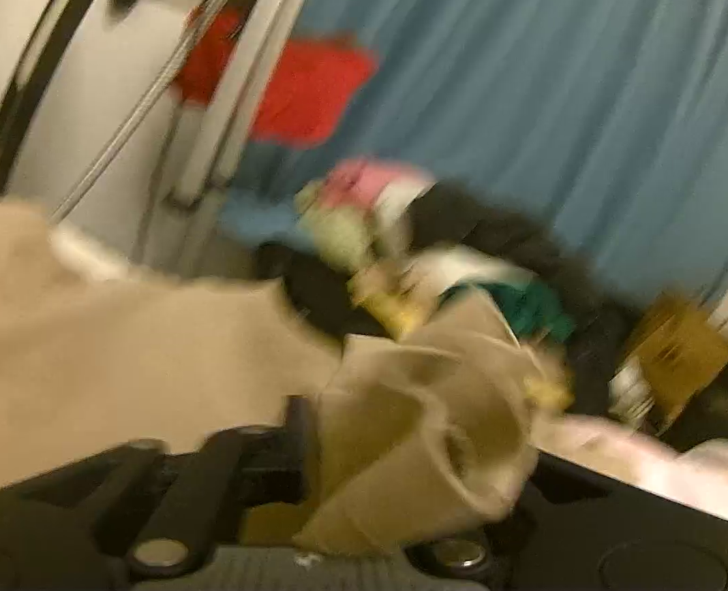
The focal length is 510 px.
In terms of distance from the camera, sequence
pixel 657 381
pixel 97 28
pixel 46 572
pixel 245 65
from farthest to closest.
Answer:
pixel 657 381 > pixel 97 28 > pixel 245 65 > pixel 46 572

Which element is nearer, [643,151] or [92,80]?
[92,80]

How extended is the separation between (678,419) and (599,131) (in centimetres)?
84.1

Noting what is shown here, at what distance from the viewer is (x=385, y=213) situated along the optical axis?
3.183ft

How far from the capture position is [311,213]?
41.45 inches

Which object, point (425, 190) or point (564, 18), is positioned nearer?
point (425, 190)

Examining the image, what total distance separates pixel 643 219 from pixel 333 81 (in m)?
1.139

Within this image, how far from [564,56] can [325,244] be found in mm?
872

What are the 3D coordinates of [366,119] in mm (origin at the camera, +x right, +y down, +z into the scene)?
(12, -444, 1232)

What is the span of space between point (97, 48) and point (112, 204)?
0.447m

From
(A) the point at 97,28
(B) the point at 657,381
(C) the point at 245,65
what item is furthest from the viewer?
(B) the point at 657,381

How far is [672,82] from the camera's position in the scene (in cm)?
126.1

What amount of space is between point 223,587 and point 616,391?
1.184m

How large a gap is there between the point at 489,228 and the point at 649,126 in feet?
2.742

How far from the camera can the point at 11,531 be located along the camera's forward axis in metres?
0.050

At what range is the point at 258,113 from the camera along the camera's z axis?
2.848 ft

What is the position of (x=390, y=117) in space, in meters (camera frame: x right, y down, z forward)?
(0.073, -0.452, 1.238)

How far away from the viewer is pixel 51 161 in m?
1.216

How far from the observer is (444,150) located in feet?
4.227

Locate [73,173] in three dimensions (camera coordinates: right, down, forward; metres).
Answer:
(-0.814, -0.346, 1.236)

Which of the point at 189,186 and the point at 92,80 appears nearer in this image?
the point at 189,186

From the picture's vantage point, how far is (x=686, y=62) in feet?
4.049

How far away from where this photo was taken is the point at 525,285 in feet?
3.111
